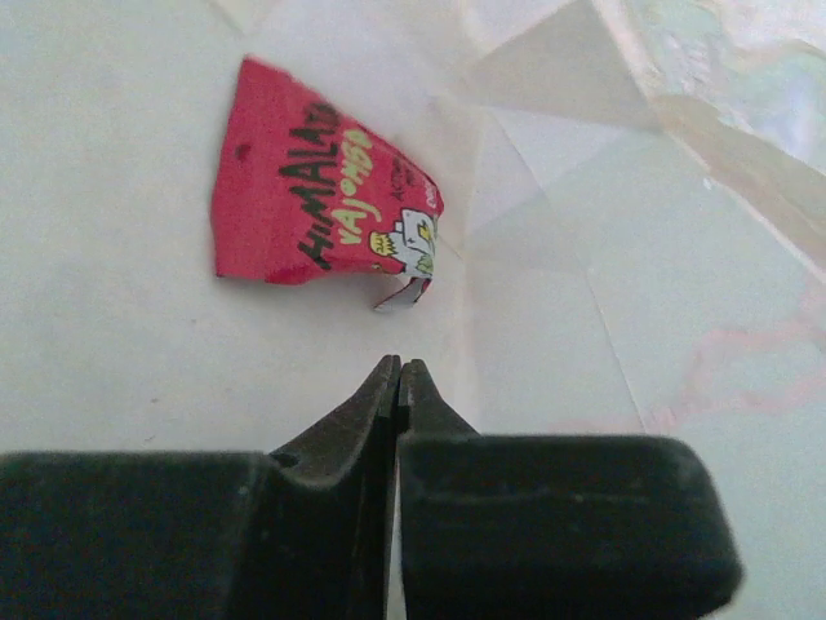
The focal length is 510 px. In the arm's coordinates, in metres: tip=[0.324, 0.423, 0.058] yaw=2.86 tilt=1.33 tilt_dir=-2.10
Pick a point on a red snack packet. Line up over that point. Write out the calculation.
Red snack packet: at (316, 199)
Going straight down, the gripper lands at: (320, 384)
Gap right in the picture ≈ -0.010 m
Gap up in the picture ≈ 0.070 m
Picture right, in the arm's axes = (cos(yaw), sin(yaw)) = (cos(2.86), sin(2.86)) = (-0.961, 0.278)
Picture up, in the arm's axes = (-sin(yaw), cos(yaw)) = (-0.278, -0.961)
Move = gap right × picture right + gap up × picture up = -0.010 × (-0.961, 0.278) + 0.070 × (-0.278, -0.961) = (-0.010, -0.070) m
New position = tip + move = (0.324, 0.423) + (-0.010, -0.070) = (0.314, 0.353) m
Distance to move = √((-0.010)² + (-0.070)²) = 0.071 m
Lined up before the move (within 0.02 m)? 0.071 ≥ 0.02, so no
